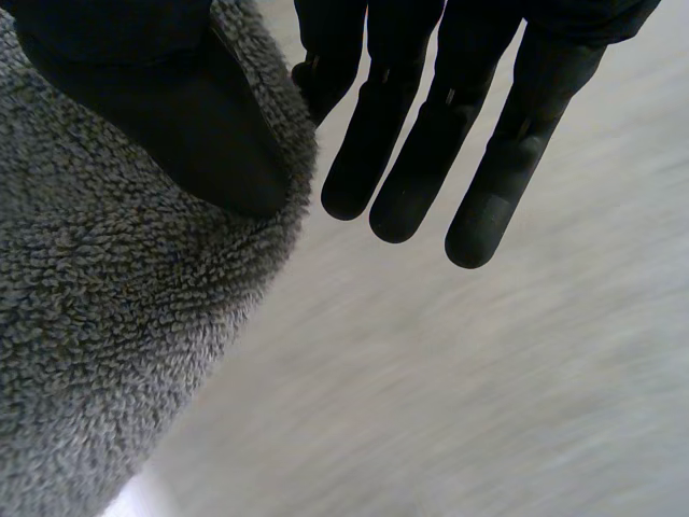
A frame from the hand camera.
The point at [419, 318] — depth?
0.561 m
How far back from the lens is the point at [264, 390]?
0.558 m
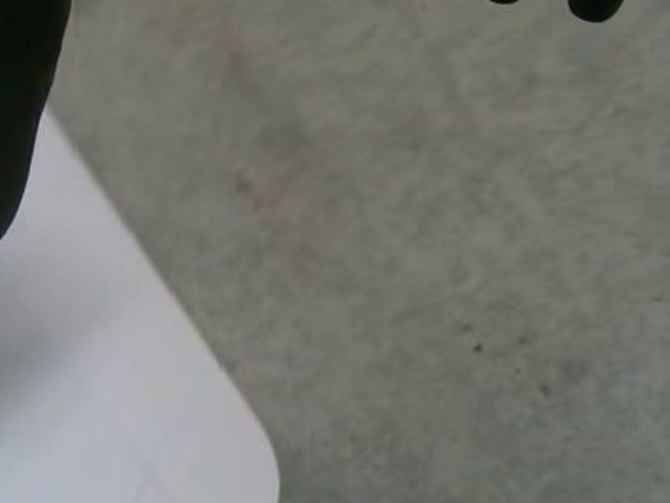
The point at [647, 231] — depth?
0.514 m
How far back from the lens is the point at [430, 75]?
0.480 m
